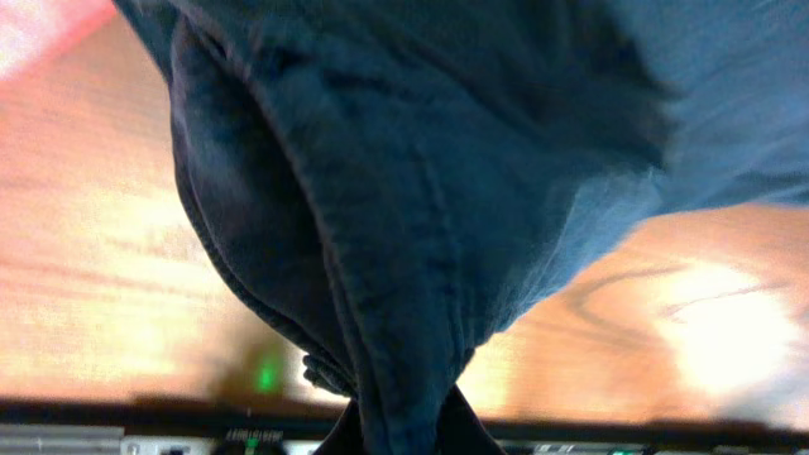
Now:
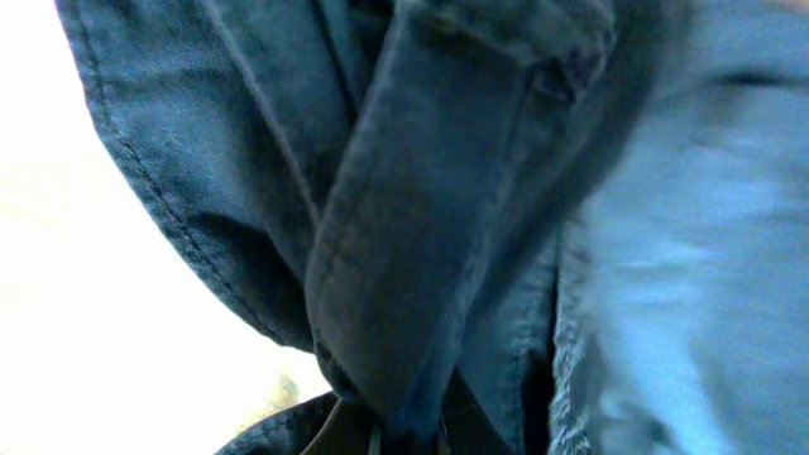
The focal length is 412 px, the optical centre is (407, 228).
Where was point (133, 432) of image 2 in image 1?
[134, 354]
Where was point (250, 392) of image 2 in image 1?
[218, 296]
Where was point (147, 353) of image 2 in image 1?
[114, 283]
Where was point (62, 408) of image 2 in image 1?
[66, 347]
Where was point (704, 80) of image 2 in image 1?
out of view
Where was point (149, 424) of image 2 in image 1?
[144, 344]
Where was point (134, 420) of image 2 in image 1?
[130, 343]
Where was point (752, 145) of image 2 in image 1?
out of view
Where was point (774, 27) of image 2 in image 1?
out of view
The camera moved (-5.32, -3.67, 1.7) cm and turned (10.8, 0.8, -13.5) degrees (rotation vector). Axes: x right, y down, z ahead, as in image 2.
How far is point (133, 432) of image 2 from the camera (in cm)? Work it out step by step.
Same point in image 1: (134, 354)
Lens distortion: small
With the camera's turn undone = (134, 354) rotated by (-10.8, -0.8, 13.5) degrees = (75, 370)
Parallax in y = 370 - 432 = -62 px
Pixels from centre = 370 - 228 = 142 px
Depth = (focal length · move down - pixels from centre · move ahead) / parallax = (412 · (-3.67) - 142 · 1.7) / (-62) = (-1512.04 - 241.4) / (-62) = -1753.44 / (-62) = 28.3 cm
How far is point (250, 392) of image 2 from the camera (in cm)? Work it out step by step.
Same point in image 1: (218, 296)
Lens distortion: small
With the camera's turn undone = (218, 296) rotated by (-10.8, -0.8, 13.5) degrees = (183, 329)
Parallax in x = 183 - 250 = -67 px
Pixels from centre = 183 - 407 = -224 px
Depth = (focal length · move right - pixels from centre · move ahead) / parallax = (412 · (-5.32) - (-224) · 1.7) / (-67) = (-2191.84 - (-380.8)) / (-67) = -1811.04 / (-67) = 27.0 cm
